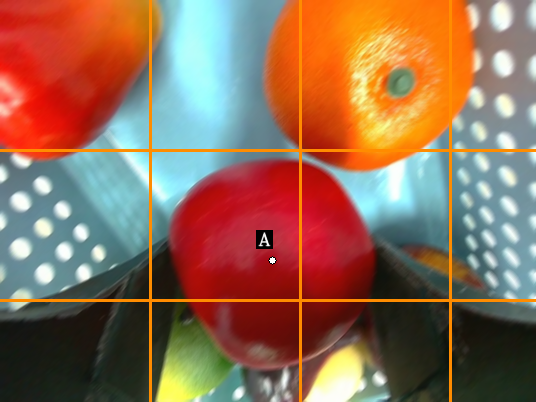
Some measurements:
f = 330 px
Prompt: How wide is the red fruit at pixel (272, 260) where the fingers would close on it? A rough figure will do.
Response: Approx. 66 mm

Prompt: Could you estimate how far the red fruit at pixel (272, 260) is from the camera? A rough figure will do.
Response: Approx. 99 mm

